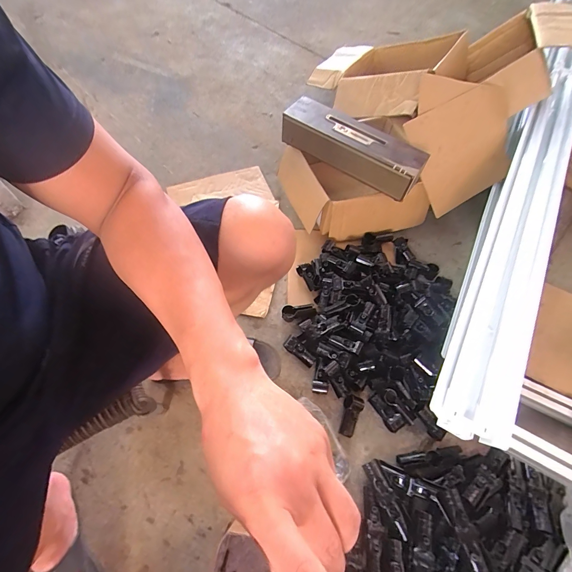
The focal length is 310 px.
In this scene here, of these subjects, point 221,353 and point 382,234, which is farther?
point 382,234

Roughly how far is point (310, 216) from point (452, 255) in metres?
0.421

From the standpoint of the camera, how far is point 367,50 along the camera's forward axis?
1201mm

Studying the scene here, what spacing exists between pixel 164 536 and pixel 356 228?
855 mm

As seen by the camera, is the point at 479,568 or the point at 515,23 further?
the point at 515,23

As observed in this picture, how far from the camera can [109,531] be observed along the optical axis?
562 millimetres

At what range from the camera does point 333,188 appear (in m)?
0.970

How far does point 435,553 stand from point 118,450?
61.2 cm

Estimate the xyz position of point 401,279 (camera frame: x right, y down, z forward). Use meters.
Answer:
(0.292, -0.017, 0.792)

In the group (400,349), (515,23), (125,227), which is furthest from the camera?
(515,23)

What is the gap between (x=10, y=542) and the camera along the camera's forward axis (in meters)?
0.315

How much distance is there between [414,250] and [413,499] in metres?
0.613

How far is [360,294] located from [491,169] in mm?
566

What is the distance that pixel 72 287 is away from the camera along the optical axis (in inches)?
15.60

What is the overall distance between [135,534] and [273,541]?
1.859ft

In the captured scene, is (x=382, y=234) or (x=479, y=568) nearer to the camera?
(x=479, y=568)

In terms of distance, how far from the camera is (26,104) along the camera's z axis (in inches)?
9.24

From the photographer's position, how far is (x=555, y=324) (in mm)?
825

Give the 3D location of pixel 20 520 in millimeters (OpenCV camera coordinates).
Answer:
(-279, 246, 327)

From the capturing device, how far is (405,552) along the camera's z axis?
543mm

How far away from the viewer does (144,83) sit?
4.430 ft

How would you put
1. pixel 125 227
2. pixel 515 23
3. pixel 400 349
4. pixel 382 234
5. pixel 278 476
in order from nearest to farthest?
pixel 278 476
pixel 125 227
pixel 400 349
pixel 382 234
pixel 515 23

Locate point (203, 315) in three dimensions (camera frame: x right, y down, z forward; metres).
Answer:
(-0.073, 0.026, 0.274)
